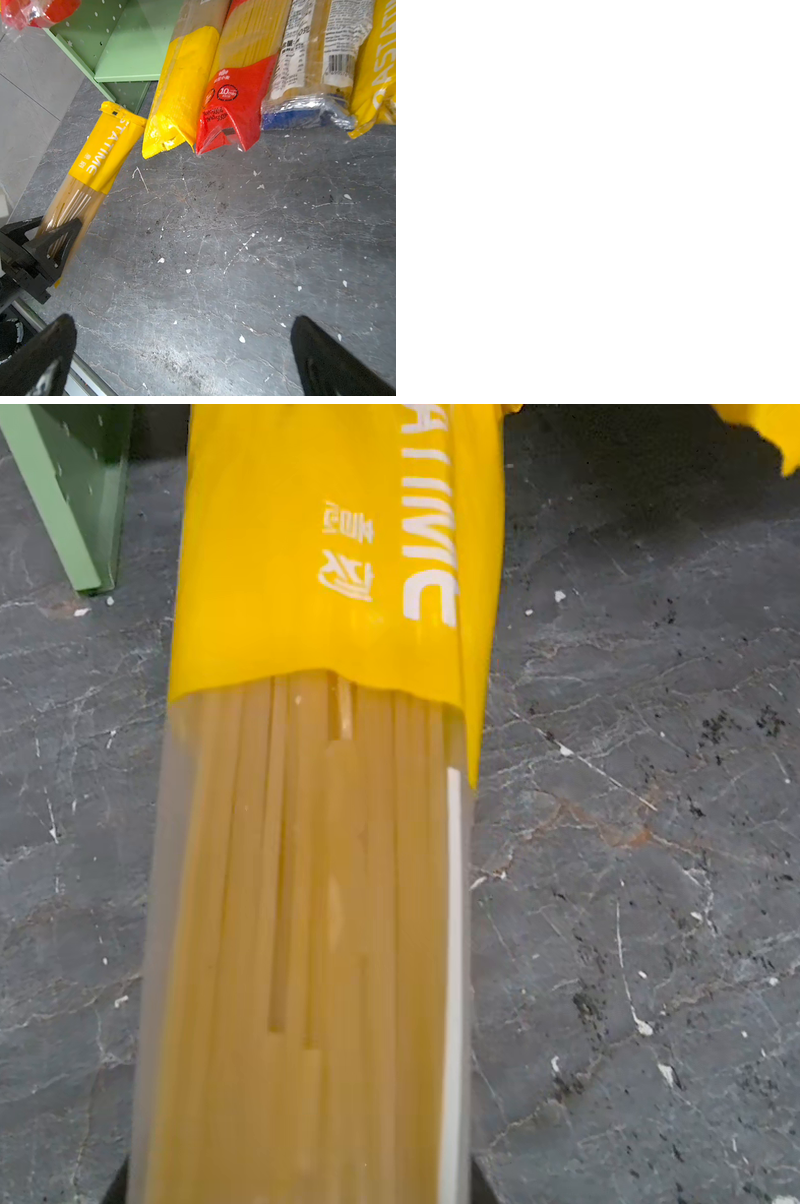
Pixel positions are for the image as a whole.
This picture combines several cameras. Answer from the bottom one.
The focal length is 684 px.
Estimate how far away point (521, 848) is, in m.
0.234
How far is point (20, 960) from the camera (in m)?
0.229
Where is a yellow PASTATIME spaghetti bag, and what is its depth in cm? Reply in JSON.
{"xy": [331, 627], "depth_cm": 10.4}
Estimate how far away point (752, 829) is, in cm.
23.0
